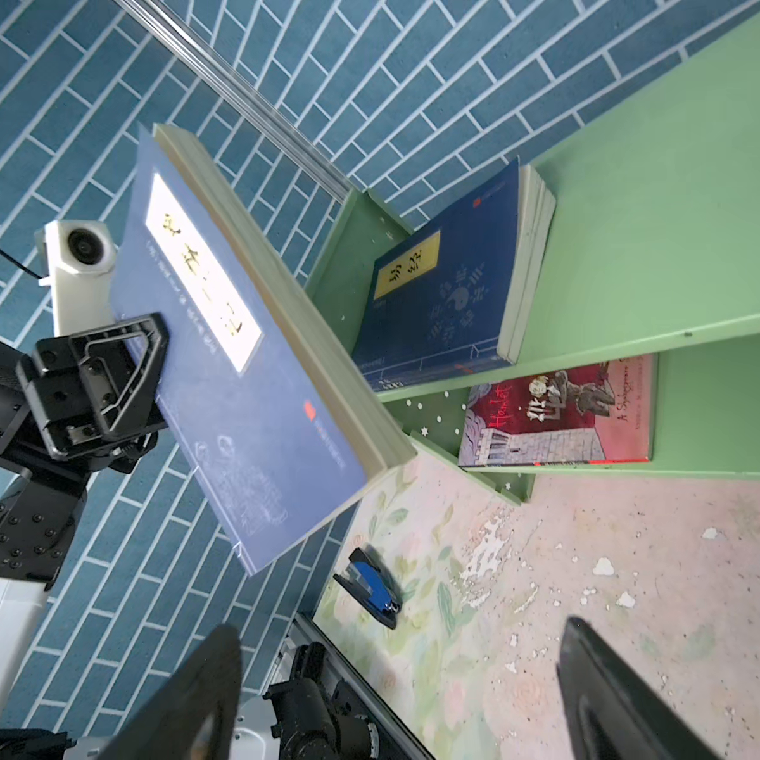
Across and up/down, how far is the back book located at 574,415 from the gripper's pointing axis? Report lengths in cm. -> 16.7 right; 10.0 down
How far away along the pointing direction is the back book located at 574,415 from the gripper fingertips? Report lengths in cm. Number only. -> 27.4
